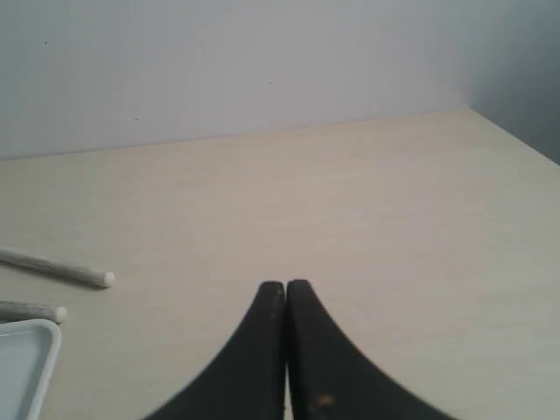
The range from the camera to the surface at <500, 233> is 0.432 meters.
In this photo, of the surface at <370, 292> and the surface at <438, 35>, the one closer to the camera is the surface at <370, 292>.
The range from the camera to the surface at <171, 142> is 0.684 meters.
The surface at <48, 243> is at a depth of 0.462 meters.
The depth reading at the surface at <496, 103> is 0.722 meters.
